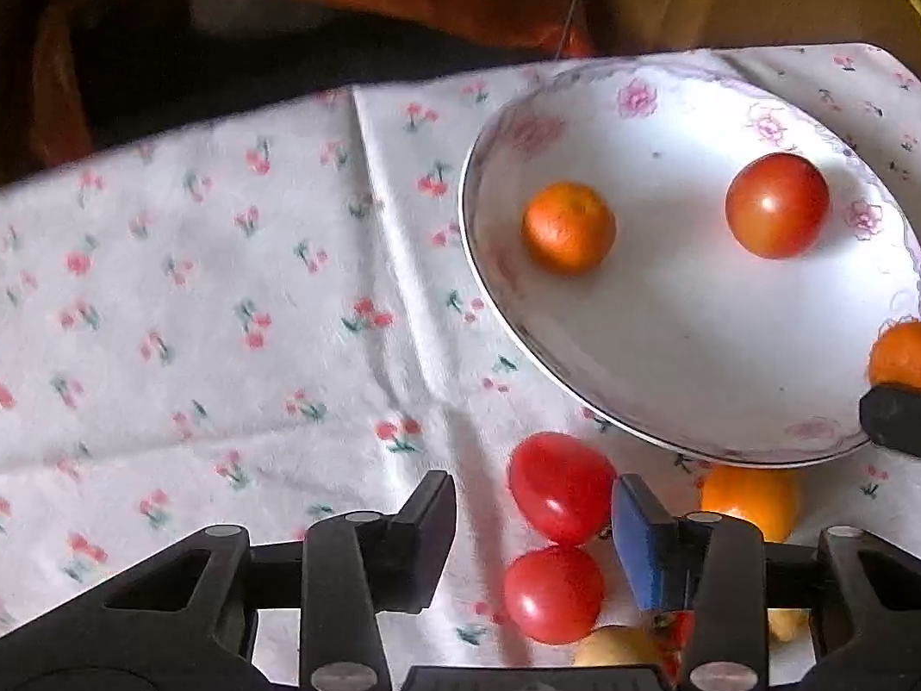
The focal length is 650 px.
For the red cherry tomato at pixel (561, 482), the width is three centimetres.
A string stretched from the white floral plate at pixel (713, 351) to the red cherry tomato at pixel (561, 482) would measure eight centimetres.
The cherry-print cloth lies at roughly twenty-one centimetres from the camera.
